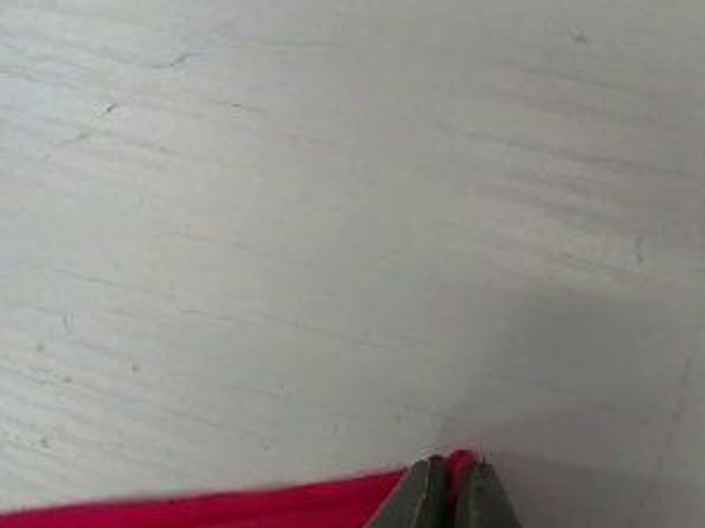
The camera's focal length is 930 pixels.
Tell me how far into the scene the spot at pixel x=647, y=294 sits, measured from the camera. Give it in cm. 13 cm.
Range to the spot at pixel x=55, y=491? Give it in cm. 17 cm.
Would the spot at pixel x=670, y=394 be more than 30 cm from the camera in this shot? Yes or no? No.
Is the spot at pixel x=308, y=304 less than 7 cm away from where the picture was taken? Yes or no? No.
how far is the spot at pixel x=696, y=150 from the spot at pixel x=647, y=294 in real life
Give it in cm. 2 cm.
